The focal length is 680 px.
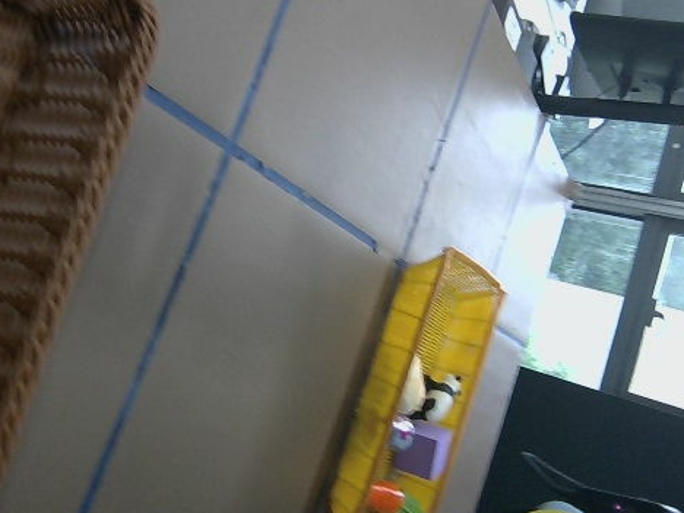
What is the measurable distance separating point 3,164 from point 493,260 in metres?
0.977

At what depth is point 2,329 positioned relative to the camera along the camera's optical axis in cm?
36.7

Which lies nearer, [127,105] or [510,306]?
[127,105]

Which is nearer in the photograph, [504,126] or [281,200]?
[281,200]

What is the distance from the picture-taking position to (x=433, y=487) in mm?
1060

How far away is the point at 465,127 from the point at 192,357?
22.58 inches

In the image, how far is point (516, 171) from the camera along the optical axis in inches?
48.42

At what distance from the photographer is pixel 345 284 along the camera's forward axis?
0.781 meters

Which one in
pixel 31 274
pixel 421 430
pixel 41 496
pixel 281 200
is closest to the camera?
pixel 31 274

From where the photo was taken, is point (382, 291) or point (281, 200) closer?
point (281, 200)

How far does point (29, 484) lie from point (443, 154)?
2.152 feet

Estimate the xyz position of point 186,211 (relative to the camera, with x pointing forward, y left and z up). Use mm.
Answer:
(530, 122, 36)

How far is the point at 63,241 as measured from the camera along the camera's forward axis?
14.54 inches

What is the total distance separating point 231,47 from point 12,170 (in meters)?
0.213

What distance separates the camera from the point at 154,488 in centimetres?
57.4

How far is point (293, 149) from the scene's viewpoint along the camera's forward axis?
0.630 meters

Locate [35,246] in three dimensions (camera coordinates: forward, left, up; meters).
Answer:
(0.371, 0.168, 0.006)

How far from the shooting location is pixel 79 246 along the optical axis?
14.82 inches

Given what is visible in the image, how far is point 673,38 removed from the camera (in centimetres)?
122.6

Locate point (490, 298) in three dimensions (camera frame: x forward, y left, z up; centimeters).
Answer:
(108.8, -23.6, -6.7)

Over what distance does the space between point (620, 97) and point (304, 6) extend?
42.82 inches

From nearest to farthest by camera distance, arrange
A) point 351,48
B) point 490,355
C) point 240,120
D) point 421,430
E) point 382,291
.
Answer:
point 240,120 → point 351,48 → point 382,291 → point 421,430 → point 490,355

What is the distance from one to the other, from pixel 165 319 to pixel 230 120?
0.167 meters
